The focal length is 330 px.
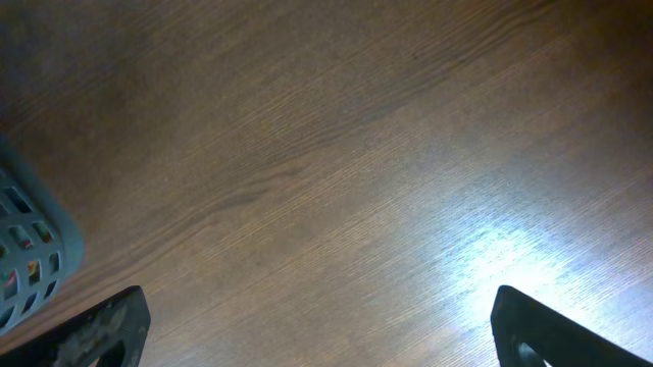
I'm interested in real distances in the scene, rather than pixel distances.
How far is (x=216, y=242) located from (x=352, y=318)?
16.0 centimetres

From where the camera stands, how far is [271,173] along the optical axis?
0.326 metres

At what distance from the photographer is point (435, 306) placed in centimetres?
34.3

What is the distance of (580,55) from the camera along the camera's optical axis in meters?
0.321

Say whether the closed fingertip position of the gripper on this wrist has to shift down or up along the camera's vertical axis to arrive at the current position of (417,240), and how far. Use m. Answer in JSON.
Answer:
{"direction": "down", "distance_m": 0.024}

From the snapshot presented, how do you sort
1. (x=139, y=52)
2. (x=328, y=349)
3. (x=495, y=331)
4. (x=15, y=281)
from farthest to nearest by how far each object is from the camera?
(x=328, y=349)
(x=139, y=52)
(x=15, y=281)
(x=495, y=331)

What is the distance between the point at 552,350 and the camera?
7.0 cm

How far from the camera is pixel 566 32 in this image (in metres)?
0.318

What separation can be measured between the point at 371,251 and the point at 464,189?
4.42 inches

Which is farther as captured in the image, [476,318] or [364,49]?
[476,318]

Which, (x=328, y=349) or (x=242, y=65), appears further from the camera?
(x=328, y=349)

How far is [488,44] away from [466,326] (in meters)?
0.287

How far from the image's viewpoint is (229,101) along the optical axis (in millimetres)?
319

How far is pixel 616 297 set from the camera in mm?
346

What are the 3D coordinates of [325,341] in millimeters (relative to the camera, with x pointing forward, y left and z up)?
(344, -2, -166)

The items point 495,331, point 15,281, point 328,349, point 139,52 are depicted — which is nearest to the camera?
point 495,331

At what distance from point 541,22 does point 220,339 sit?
0.450 metres

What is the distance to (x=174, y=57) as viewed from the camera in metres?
0.314

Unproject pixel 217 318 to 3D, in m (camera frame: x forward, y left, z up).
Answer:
(0.340, 0.109, -0.140)

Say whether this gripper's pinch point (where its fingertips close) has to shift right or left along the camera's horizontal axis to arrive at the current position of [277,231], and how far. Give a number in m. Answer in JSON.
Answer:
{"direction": "left", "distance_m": 0.046}

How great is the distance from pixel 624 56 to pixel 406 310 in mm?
331

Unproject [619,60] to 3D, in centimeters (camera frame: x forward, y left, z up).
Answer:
(32.2, -29.0, 12.0)

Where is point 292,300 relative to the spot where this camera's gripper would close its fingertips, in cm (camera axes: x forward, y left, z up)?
(24.4, 3.2, -8.6)

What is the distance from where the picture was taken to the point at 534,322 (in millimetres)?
76

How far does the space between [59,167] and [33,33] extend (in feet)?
0.418

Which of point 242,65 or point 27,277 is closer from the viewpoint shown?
point 27,277

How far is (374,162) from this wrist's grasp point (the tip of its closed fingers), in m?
0.244
